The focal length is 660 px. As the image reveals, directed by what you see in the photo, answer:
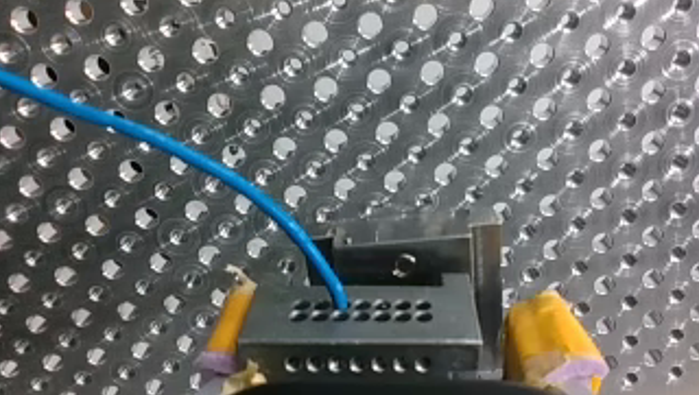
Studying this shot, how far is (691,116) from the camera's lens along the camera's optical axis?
0.239 m

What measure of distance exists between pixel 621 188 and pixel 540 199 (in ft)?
0.103

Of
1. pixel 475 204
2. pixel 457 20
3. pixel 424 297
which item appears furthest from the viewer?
pixel 475 204

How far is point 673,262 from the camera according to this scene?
26.1cm

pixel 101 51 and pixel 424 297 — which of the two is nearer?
pixel 424 297

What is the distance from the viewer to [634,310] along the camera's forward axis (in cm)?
27.0

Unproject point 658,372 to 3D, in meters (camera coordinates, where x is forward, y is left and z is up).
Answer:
(0.280, -0.135, -0.077)

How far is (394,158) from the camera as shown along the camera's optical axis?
0.251 meters

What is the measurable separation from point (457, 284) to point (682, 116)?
0.164 m

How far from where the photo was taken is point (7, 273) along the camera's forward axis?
0.276 metres

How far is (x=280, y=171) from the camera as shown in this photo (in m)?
0.255

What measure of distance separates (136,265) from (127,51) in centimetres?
8.6

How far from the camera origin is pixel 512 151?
0.248 m

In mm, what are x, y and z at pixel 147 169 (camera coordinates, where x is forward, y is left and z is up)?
(257, 77, 11)

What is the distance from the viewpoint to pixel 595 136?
0.800 ft

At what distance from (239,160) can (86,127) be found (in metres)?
0.057

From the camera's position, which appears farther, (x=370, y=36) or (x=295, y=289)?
(x=370, y=36)

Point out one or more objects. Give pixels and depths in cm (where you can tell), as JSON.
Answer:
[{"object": "connector", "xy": [361, 317], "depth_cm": 11.5}, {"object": "blue cable", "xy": [145, 136]}]
